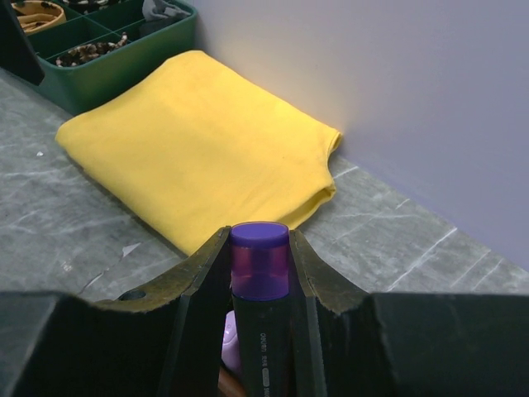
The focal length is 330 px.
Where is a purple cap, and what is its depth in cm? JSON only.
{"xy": [259, 243], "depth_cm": 12.8}
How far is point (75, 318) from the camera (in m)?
0.036
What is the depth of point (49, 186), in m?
0.362
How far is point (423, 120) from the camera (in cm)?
37.0
